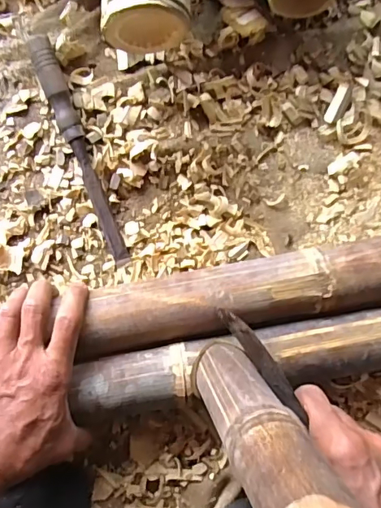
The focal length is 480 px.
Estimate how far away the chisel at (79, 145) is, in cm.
48.1
